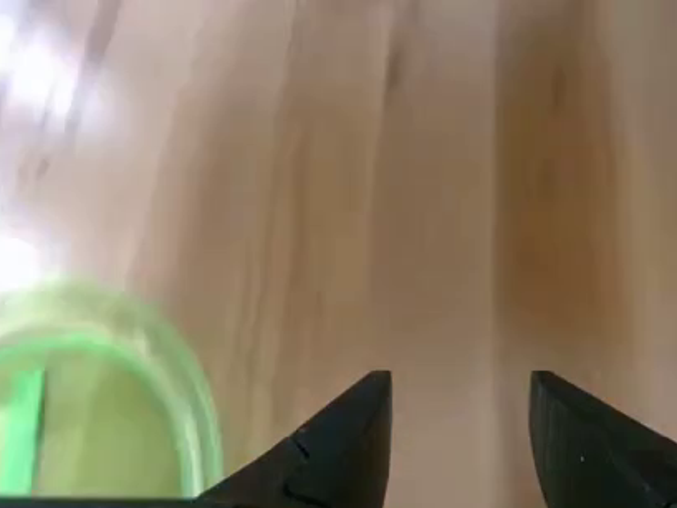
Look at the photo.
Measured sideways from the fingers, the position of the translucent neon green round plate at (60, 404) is 140 millimetres left.
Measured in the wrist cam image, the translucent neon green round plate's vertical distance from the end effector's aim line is 45 millimetres down.
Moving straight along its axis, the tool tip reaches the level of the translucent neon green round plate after 71 millimetres.
